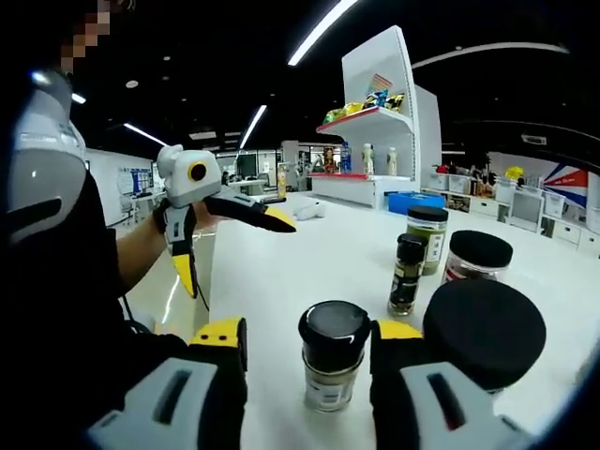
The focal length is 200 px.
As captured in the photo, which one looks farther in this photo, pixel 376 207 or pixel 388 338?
pixel 376 207

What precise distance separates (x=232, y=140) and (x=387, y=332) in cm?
692.5

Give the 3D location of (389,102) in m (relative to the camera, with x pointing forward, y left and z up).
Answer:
(0.950, -0.478, 0.737)

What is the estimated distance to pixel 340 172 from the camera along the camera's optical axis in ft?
4.002

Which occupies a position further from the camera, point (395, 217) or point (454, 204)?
point (454, 204)

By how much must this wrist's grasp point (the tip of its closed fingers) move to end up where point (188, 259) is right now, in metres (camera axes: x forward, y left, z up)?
(0.046, 0.135, 0.021)

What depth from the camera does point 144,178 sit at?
4879 mm

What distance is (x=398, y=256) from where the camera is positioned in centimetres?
23.2

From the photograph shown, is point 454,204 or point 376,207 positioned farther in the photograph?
point 454,204

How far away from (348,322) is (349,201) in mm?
1177

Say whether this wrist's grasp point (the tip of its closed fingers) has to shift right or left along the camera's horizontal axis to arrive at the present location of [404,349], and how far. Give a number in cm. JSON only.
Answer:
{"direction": "right", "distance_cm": 3.1}

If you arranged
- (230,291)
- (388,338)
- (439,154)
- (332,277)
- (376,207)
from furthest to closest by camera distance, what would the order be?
(439,154), (376,207), (332,277), (230,291), (388,338)

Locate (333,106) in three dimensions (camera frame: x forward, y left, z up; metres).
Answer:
(4.213, -0.581, 2.932)

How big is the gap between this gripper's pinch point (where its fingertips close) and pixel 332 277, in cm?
23.2

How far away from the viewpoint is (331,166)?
143.8 centimetres

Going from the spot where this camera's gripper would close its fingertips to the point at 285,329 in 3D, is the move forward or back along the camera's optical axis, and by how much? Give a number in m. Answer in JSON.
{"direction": "forward", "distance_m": 0.100}

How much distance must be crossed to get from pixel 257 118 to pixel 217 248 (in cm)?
527.3

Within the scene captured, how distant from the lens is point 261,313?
258 millimetres

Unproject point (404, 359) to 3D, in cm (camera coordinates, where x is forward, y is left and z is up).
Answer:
(6.1, -3.9, -5.5)

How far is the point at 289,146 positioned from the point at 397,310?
627.5 centimetres

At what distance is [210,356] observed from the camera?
63 mm

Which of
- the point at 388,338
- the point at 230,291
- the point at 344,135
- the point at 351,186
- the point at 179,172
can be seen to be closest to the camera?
the point at 388,338

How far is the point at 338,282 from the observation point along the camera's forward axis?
0.336 m

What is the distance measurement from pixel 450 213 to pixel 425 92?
3018 millimetres

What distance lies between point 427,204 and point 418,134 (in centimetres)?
52.7

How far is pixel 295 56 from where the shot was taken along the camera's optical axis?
189.8 centimetres

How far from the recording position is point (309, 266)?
400 millimetres
